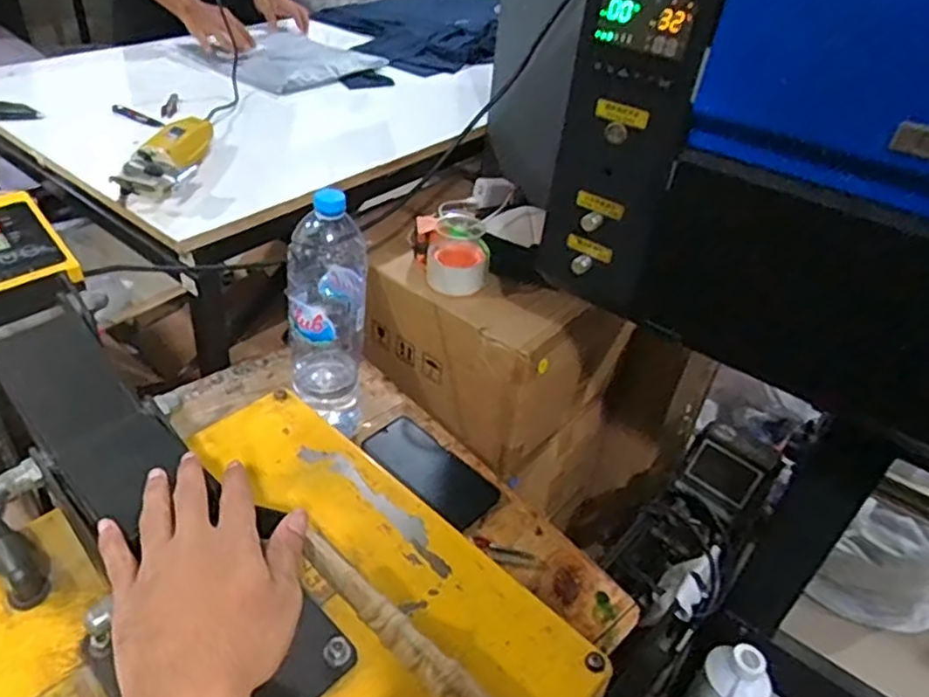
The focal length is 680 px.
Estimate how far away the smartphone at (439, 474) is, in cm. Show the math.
Edge pixels: (381, 428), (485, 515)
Actual size across the line of sight ~ 16.3 cm
Size in pixels = sqrt((485 - 381)**2 + (515 - 428)**2) = 136 px
Distance from the camera = focal length * actual size / size in pixels = 680 * 16.3 / 136 = 81.5 cm
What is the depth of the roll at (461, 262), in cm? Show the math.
Edge pixels: (425, 266), (488, 266)
Actual size across the line of sight ~ 8.8 cm
Size in pixels = 488 - 425 = 63 px
Distance from the camera = focal length * actual size / size in pixels = 680 * 8.8 / 63 = 95.0 cm
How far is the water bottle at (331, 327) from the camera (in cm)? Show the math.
Edge pixels: (329, 188), (322, 416)
Actual size across the line of sight ~ 26.1 cm
Size in pixels = sqrt((329 - 322)**2 + (416 - 188)**2) = 228 px
Distance from the camera = focal length * actual size / size in pixels = 680 * 26.1 / 228 = 77.8 cm
